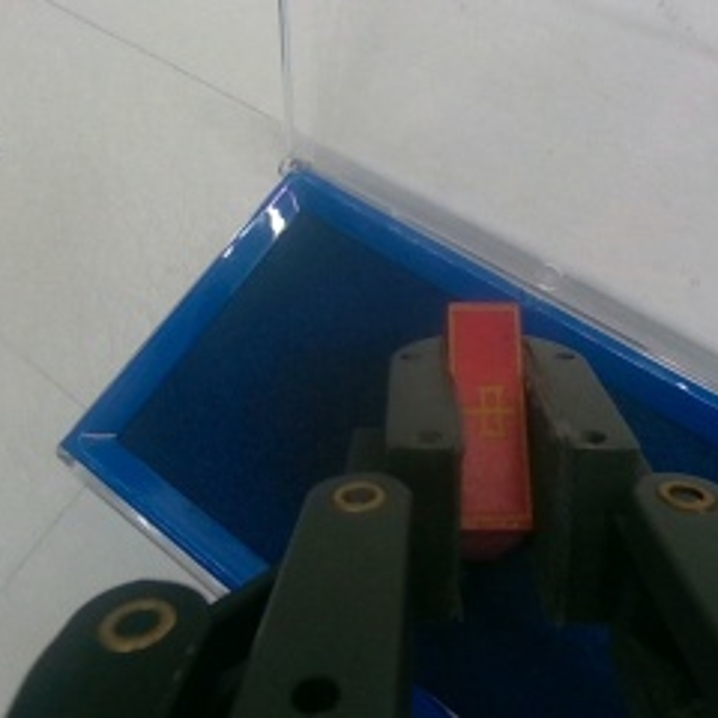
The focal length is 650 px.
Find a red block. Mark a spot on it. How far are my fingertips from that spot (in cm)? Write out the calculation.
Where the fingertips would meet: pixel (475, 396), depth ≈ 11.2 cm
Red block: pixel (483, 324), depth ≈ 10.3 cm
Forward = object depth − fingertip depth = 10.3 − 11.2 = -0.9 cm
Right of the fingertips ≈ 0.1 cm
Down from the fingertips ≈ -1.2 cm
Distance = √(forward² + right² + down²) = √((-0.9)² + 0.1² + (-1.2)²) = 1.5 cm
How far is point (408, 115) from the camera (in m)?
0.177
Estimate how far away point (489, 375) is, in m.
0.097
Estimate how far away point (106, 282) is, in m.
0.171
